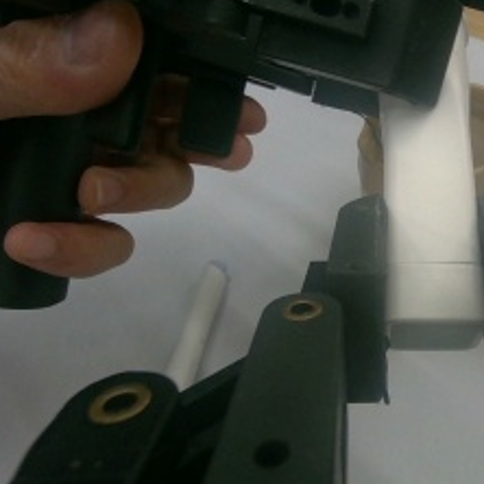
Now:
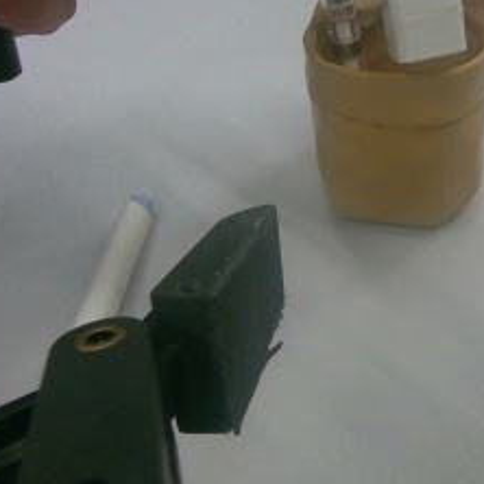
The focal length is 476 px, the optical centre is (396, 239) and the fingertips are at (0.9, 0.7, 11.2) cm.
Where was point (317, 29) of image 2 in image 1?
[368, 135]
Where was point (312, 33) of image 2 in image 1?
[365, 138]
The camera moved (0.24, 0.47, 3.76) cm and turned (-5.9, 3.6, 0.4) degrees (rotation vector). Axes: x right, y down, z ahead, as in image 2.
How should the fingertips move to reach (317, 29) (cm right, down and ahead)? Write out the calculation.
Same point in image 1: (368, 135)
Lens distortion: small
Corrected for the turn = (368, 135) rotated by (5.9, -3.6, -0.4) degrees = (336, 82)
Parallax in y = 82 − 29 = 53 px
Pixels from centre = 82 − 239 = -157 px
Depth = (focal length × move down − pixels from centre × move ahead) / parallax = (476 × 0.47 − (-157) × 3.76) / 53 = (223.72 − (-590.32)) / 53 = 814.04 / 53 = 15.4 cm
Right of the camera = (x − centre x) × depth / focal length = (317 − 396) × 15.4 / 476 = -2.6 cm
Down from the camera = (y − centre y) × depth / focal length = (29 − 239) × 15.4 / 476 = -6.8 cm
Offset = (right, down, depth) − fingertips = (-2.6, -6.8, 15.4) − (0.9, 0.7, 11.2) = (-3.5, -7.5, 4.2) cm
Between the fingers? no
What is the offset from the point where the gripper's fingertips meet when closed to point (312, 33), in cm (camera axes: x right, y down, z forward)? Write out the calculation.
Same point in image 1: (365, 138)
Lens distortion: small
Corrected for the turn = (365, 138) rotated by (5.9, -3.6, -0.4) degrees = (333, 85)
Parallax in y = 85 − 33 = 52 px
Pixels from centre = 85 − 239 = -154 px
Depth = (focal length × move down − pixels from centre × move ahead) / parallax = (476 × 0.47 − (-154) × 3.76) / 52 = (223.72 − (-579.04)) / 52 = 802.76 / 52 = 15.4 cm
Right of the camera = (x − centre x) × depth / focal length = (312 − 396) × 15.4 / 476 = -2.7 cm
Down from the camera = (y − centre y) × depth / focal length = (33 − 239) × 15.4 / 476 = -6.7 cm
Offset = (right, down, depth) − fingertips = (-2.7, -6.7, 15.4) − (0.9, 0.7, 11.2) = (-3.6, -7.4, 4.2) cm
Between the fingers? no
